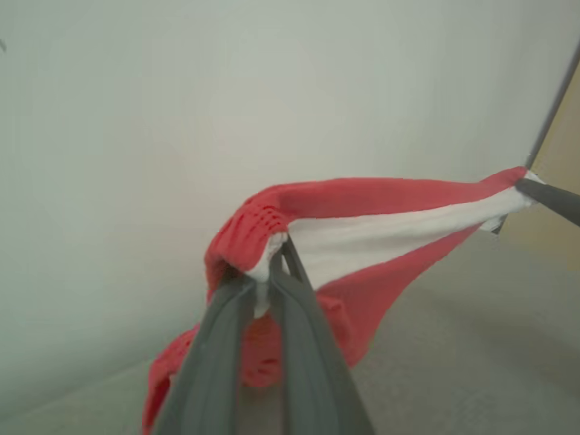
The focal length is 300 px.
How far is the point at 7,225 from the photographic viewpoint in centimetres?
24.0

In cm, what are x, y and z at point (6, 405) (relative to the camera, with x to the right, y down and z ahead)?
(-33.0, 22.0, 28.6)

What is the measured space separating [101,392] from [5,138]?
23.0 cm

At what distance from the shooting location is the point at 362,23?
0.42m

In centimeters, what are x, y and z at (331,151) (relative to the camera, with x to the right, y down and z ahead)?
(6.6, -10.4, 48.3)

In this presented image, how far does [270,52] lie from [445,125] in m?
0.48

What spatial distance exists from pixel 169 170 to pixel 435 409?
1.136 ft

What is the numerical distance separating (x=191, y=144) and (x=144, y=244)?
13.1 cm

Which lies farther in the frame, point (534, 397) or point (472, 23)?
point (472, 23)

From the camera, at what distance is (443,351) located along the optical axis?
31.5 centimetres

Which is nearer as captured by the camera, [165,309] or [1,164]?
[1,164]

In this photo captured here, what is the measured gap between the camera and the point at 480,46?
2.041ft

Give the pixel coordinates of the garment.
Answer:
(367, 200)

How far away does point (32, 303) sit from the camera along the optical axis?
0.899ft

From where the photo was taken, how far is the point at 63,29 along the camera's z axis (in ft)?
0.73

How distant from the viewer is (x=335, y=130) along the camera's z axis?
0.47 m

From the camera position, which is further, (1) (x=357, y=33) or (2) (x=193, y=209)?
(1) (x=357, y=33)

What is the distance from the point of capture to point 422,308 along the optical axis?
0.38 meters

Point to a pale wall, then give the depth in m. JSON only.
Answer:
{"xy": [113, 121], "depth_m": 0.271}
